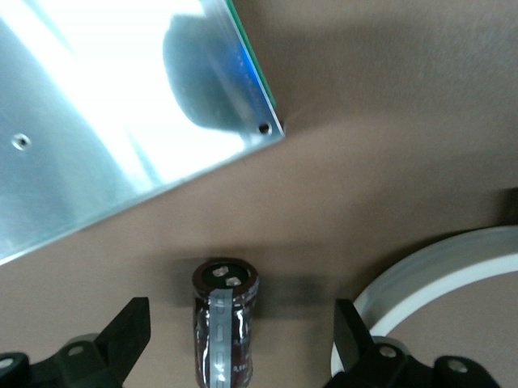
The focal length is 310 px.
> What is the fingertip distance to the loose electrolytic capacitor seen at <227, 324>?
3.1 cm
